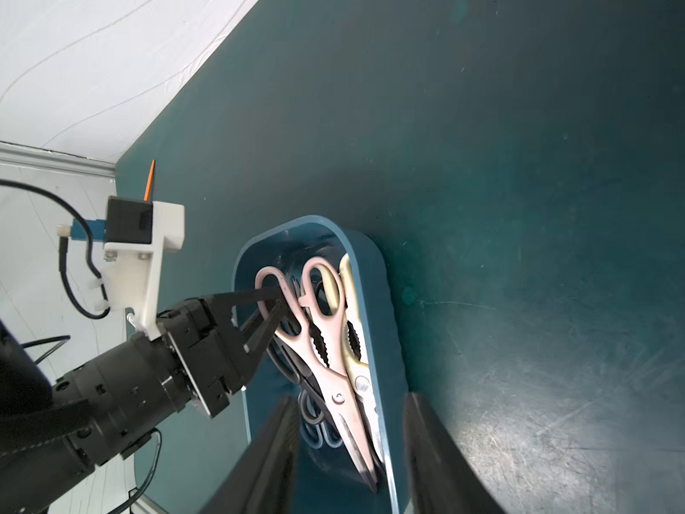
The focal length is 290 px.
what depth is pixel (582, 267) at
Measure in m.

0.19 meters, roughly.

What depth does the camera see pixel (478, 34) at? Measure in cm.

It's 22 centimeters away.

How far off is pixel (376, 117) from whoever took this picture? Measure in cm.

About 28 centimeters from the camera.

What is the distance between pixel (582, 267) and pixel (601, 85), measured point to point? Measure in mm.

approx 108 millimeters

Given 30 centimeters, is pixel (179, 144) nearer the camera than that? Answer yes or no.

no

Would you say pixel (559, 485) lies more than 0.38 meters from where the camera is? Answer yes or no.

no

